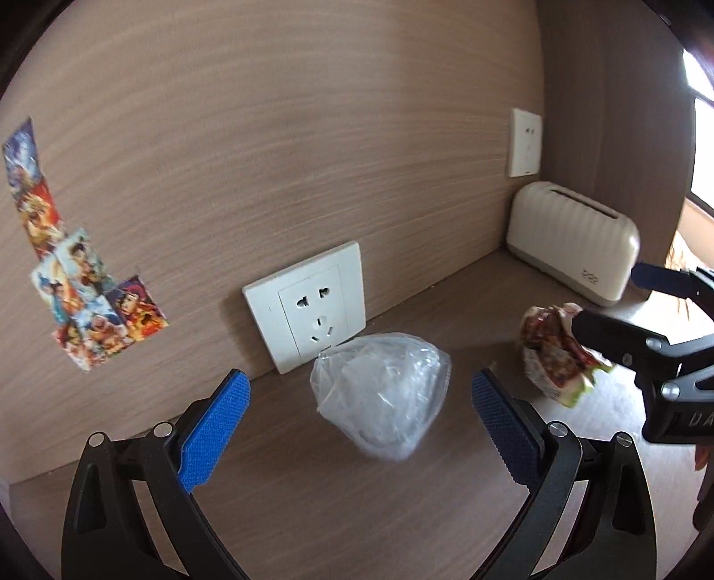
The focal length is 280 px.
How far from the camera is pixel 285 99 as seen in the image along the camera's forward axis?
0.116 metres

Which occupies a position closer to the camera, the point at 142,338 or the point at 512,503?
the point at 512,503

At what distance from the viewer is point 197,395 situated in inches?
7.07

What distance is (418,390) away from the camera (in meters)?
0.140

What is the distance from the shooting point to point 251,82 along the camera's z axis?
101mm

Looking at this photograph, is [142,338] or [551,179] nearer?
[142,338]

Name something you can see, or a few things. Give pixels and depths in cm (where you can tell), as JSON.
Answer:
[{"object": "wooden desk", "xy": [338, 504], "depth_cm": 12.9}, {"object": "crumpled clear plastic bag", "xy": [383, 393]}]

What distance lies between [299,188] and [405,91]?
0.340 ft

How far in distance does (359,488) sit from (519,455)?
4.28 inches

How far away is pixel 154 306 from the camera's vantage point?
0.132 m

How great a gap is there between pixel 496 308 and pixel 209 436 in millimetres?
255

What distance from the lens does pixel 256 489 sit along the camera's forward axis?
135 millimetres

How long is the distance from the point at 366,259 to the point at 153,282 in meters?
0.150

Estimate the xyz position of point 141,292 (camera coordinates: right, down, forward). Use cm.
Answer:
(-12.5, -0.4, 12.3)

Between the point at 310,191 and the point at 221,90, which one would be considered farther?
the point at 310,191

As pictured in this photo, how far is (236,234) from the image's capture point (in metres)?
0.144

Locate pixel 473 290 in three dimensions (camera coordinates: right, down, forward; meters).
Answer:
(0.121, -0.008, 0.268)

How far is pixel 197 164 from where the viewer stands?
111 millimetres
